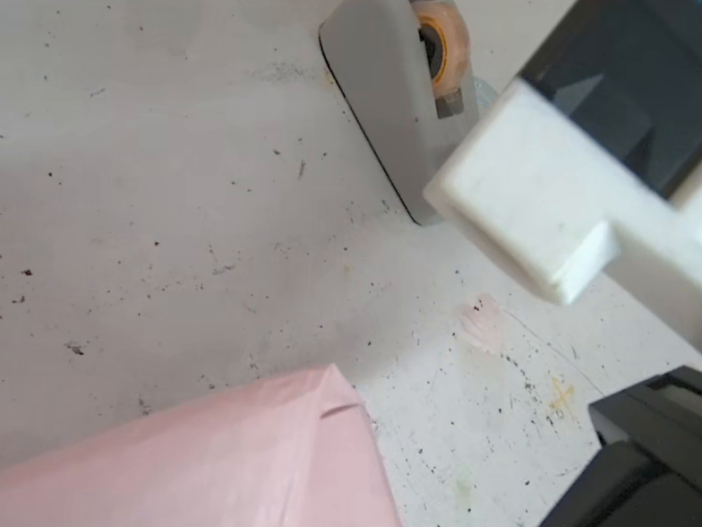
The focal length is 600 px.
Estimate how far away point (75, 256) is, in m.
0.229
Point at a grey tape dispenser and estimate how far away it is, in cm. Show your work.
Location: (393, 82)
Endpoints: (355, 120), (470, 60)
Size in pixels = √((470 - 355)² + (120 - 60)²) = 130 px
Real size ≈ 6.4 cm
Depth = focal length × real size / size in pixels = 600 × 6.4 / 130 = 29.5 cm
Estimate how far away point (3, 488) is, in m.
0.084
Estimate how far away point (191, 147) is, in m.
0.270
